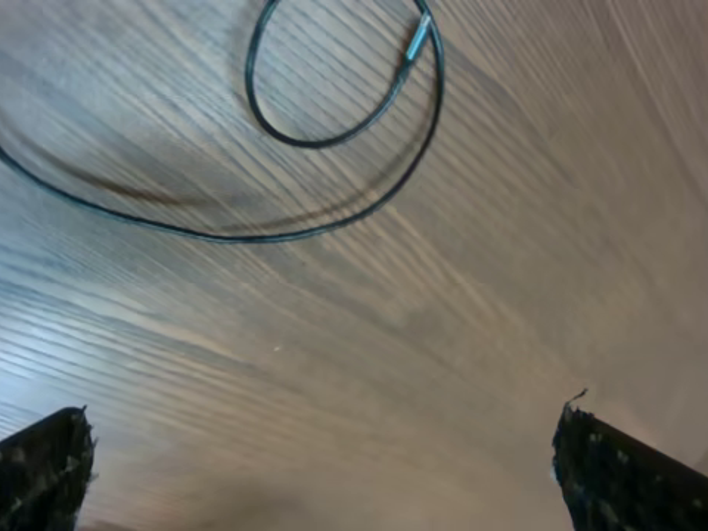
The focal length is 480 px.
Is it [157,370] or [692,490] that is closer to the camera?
[692,490]

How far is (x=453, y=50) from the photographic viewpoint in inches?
13.24

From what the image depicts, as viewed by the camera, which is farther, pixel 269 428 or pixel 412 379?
pixel 412 379

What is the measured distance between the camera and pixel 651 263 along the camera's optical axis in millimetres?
492

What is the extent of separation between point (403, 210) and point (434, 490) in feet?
1.040

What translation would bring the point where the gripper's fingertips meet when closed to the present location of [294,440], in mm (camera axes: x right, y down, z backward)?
(-47, 120, -323)

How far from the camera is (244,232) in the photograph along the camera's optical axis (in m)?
0.332

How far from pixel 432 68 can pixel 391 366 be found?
244 mm

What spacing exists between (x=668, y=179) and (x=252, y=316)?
15.66 inches

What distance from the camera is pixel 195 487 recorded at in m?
0.401

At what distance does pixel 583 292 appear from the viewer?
0.474 m

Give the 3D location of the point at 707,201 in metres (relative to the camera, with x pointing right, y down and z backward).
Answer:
(0.346, -0.063, -0.486)

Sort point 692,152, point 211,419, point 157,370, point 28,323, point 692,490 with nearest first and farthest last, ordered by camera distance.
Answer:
point 692,490, point 28,323, point 157,370, point 211,419, point 692,152

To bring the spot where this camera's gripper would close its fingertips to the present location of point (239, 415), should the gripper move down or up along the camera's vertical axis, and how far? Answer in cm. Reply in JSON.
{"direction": "down", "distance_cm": 8.9}

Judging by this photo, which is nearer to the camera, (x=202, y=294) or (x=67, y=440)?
(x=67, y=440)

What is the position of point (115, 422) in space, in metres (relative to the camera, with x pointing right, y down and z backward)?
(-0.181, 0.119, -0.352)

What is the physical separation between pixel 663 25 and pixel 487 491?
47.9 centimetres

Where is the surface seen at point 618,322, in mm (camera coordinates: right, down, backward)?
(274, 59, -509)

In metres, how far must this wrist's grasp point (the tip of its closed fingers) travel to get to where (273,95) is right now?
0.258

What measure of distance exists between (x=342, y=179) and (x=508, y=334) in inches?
9.06

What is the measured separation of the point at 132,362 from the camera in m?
0.339

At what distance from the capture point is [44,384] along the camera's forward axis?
12.70 inches

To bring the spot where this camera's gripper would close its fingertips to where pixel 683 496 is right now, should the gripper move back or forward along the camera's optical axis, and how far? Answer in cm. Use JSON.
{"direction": "back", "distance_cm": 2.9}

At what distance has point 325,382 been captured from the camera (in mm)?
406

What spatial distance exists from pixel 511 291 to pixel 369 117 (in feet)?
0.694

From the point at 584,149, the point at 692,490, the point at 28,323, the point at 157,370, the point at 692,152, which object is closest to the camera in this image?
the point at 692,490

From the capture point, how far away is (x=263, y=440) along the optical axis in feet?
1.334
